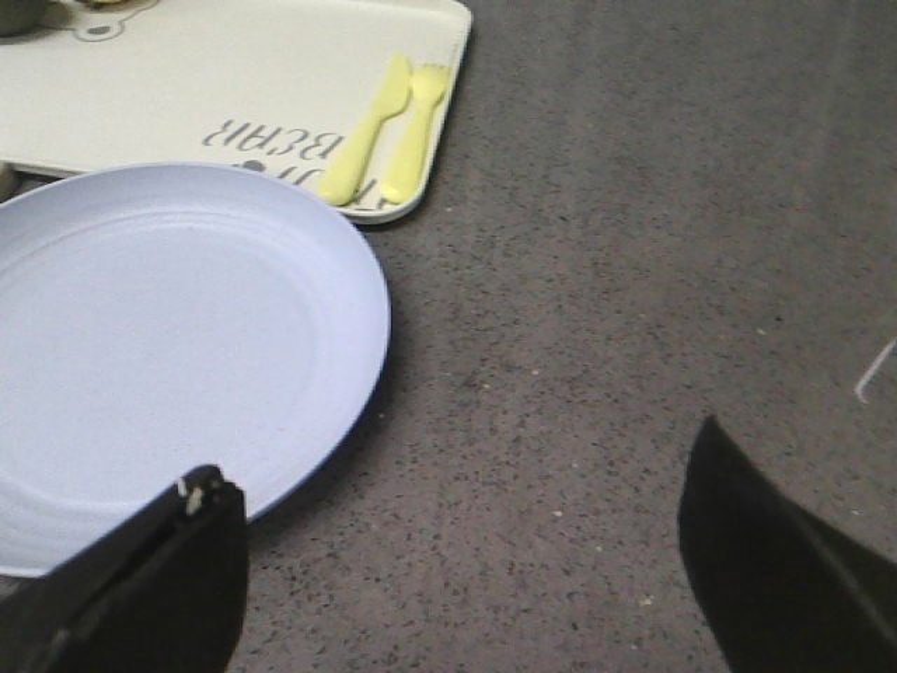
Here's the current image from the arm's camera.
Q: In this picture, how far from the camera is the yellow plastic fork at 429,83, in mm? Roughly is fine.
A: 472 mm
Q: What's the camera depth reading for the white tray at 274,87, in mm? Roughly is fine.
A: 476 mm
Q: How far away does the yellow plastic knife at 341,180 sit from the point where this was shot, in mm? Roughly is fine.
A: 407 mm
